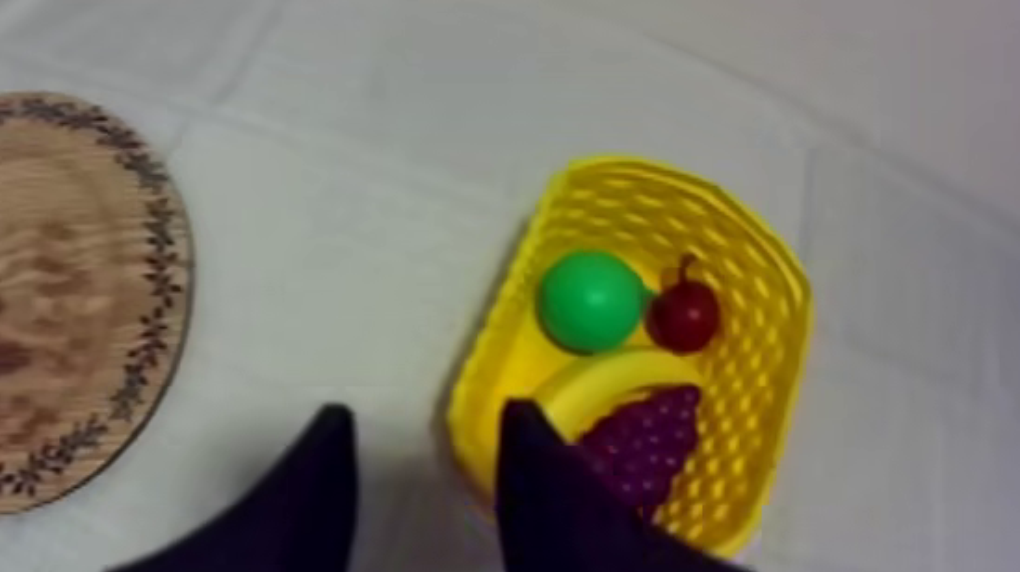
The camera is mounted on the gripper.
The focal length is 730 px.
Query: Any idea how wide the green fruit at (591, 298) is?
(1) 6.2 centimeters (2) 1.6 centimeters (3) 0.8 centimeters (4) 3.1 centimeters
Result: 1
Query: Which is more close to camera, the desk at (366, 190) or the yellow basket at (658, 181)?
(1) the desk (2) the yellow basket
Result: 2
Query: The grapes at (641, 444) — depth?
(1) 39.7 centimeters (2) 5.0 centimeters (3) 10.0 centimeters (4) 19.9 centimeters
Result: 1
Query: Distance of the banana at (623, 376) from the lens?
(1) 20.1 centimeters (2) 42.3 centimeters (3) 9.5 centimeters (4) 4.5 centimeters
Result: 2
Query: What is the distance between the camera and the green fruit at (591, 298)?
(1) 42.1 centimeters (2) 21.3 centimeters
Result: 1
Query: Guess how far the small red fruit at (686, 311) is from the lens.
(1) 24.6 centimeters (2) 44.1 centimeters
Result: 2
